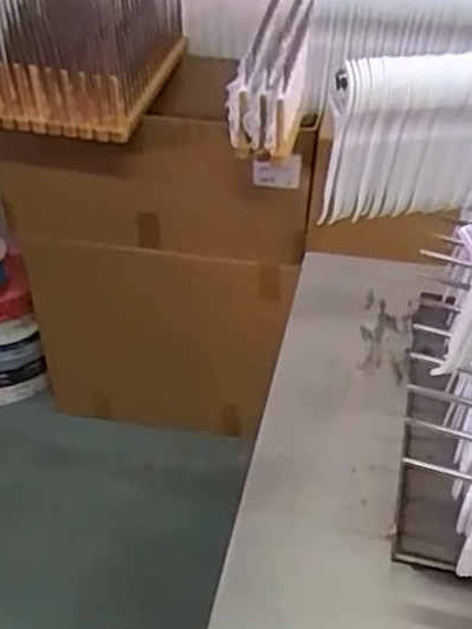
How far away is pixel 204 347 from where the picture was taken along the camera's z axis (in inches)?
69.79

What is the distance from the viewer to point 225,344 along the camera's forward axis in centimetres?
176.1

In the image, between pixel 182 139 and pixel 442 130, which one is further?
pixel 182 139

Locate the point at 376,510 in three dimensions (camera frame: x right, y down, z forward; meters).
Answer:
(0.100, 0.139, 0.516)

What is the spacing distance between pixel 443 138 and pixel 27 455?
1.722m

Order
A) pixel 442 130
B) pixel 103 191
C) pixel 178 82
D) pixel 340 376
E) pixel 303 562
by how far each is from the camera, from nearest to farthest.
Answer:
pixel 442 130 < pixel 303 562 < pixel 340 376 < pixel 103 191 < pixel 178 82

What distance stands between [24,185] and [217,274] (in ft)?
1.412

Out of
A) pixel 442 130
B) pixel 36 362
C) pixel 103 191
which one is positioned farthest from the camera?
pixel 36 362

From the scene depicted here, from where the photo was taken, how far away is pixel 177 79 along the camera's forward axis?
168.4 cm

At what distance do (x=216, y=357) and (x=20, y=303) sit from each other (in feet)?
1.632

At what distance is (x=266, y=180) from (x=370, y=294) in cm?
76.5

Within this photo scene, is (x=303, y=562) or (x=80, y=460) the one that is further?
(x=80, y=460)

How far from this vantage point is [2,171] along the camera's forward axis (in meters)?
1.515

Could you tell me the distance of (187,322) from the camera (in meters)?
1.731

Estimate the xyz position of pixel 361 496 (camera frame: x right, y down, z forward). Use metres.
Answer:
(0.090, 0.131, 0.525)

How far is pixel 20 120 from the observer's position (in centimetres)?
136.4

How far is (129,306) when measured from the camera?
171.8 cm

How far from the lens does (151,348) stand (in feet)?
5.891

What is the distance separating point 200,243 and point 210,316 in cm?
21.0

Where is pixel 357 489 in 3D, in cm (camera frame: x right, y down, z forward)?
(8.8, 12.7, 52.9)

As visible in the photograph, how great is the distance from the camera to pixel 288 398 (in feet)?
1.976

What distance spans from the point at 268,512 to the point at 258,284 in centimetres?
112.9

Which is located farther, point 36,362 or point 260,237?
point 36,362
